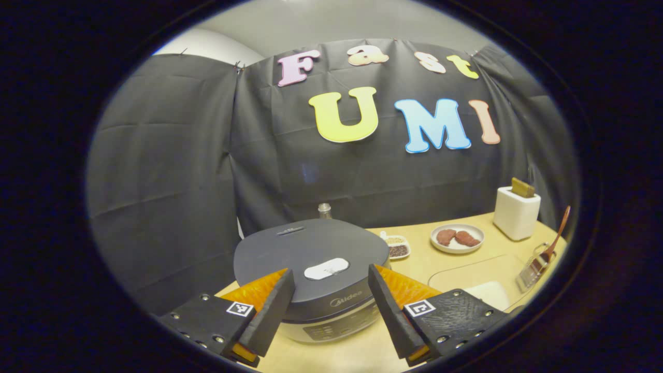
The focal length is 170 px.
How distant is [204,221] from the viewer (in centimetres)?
63.0

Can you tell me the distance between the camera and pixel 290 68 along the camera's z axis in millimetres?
767

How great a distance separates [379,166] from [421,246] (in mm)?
432

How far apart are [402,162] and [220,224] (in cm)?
98.5

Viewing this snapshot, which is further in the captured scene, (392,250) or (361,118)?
(361,118)

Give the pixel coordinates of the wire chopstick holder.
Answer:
(534,267)

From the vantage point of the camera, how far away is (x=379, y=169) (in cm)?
73.1

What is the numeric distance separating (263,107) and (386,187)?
0.866 metres

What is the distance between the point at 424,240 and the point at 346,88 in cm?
87.1

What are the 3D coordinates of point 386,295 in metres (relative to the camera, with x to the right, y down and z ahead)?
(0.037, 0.083, 0.087)

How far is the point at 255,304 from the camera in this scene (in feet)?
0.244

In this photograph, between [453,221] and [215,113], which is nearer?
[453,221]

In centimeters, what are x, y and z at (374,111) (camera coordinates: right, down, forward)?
(19.8, -41.6, 68.2)

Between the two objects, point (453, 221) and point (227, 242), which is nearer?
point (453, 221)

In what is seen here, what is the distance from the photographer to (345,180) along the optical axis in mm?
771

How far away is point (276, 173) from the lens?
0.838m

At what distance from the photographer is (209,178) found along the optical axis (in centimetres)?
69.9

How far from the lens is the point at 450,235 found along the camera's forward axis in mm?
443
